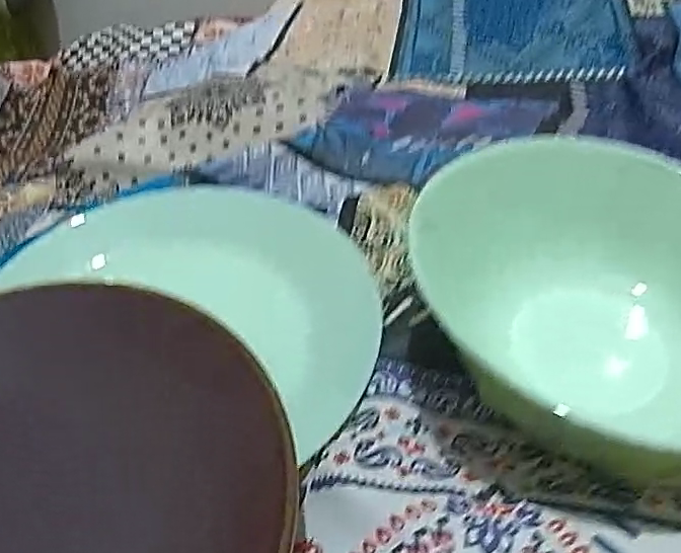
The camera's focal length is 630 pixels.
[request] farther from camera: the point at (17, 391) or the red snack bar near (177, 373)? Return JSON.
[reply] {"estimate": null}
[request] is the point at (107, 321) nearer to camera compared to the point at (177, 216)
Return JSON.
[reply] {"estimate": true}
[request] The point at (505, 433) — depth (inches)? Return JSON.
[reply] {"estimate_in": 7.6}
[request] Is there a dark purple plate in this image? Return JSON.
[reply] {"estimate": true}
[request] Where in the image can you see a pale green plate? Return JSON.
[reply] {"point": [241, 285]}
